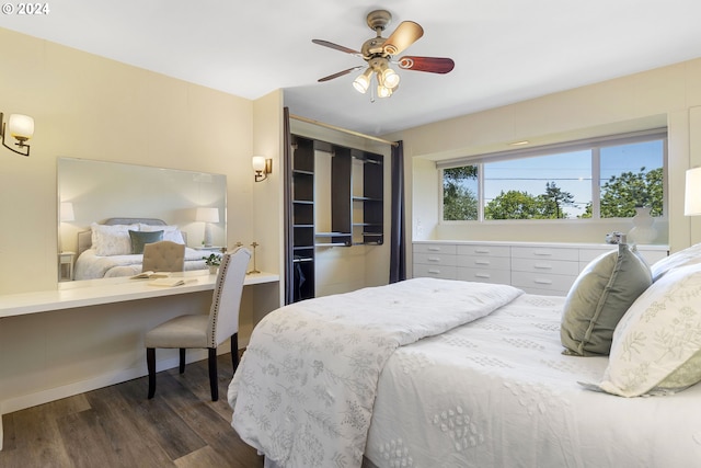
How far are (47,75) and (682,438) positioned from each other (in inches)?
141

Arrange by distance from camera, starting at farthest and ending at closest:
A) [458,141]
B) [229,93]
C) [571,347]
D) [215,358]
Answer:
[458,141], [229,93], [215,358], [571,347]

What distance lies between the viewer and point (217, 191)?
329 centimetres

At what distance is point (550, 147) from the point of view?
13.1ft

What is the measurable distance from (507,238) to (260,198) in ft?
9.80

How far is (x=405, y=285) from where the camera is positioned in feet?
7.88

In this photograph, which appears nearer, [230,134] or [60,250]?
[60,250]

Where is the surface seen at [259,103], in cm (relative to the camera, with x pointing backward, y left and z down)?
(-349, 90, -129)

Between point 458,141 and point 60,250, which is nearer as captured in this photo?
point 60,250

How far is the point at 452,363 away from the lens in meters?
1.16

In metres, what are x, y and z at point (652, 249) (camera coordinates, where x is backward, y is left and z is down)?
(-2.93, -2.50, 0.13)

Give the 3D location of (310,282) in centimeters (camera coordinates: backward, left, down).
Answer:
(-418, 47, 57)

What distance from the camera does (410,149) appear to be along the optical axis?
461cm

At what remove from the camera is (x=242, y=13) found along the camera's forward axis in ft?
7.01

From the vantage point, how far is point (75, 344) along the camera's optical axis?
99.8 inches

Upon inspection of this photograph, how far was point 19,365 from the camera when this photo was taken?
2.32 metres

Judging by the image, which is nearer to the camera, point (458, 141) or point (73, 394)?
point (73, 394)

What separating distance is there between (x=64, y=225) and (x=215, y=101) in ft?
5.24

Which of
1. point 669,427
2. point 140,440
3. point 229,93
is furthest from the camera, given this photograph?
point 229,93

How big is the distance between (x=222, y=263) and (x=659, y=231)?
12.8 ft

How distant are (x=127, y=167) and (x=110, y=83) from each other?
624mm

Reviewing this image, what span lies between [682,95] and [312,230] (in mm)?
3480

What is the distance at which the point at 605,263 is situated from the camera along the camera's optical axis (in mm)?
1298
